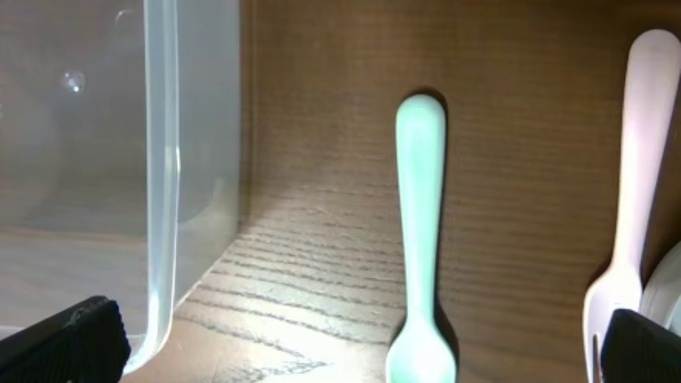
Horizontal and vertical move so the jaws point at the container at (54, 81) (meters)? Count right and down as positive.
Answer: (-0.153, -0.004)
How far forward until the jaws are level with the container at (54, 81) (meters)?
Answer: 0.172
